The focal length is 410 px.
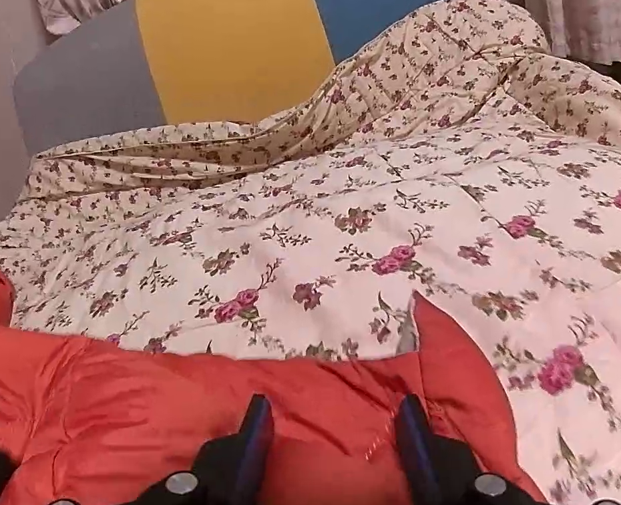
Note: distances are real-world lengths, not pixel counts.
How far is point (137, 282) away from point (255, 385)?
0.692ft

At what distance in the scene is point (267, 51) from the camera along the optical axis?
82.3 centimetres

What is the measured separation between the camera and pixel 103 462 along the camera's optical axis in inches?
4.11

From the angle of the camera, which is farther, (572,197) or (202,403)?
(572,197)

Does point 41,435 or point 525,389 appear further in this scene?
point 525,389

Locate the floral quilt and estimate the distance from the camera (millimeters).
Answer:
(532, 234), 244 millimeters

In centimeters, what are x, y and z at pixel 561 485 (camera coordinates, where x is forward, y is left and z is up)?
(11.6, -9.5, -8.5)

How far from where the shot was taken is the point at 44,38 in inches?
38.43

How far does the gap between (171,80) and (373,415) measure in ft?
2.915

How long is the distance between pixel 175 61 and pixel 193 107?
0.121m

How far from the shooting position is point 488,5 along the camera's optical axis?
771 millimetres

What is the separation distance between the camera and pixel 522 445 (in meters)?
0.136

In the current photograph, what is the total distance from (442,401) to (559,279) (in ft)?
0.436

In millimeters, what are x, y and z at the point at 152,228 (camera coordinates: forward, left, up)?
(516, 206, 36)

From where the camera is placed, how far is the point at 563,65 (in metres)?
0.640

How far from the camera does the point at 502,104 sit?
2.511 ft

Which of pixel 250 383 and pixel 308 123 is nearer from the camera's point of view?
pixel 250 383

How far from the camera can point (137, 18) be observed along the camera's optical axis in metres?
0.789
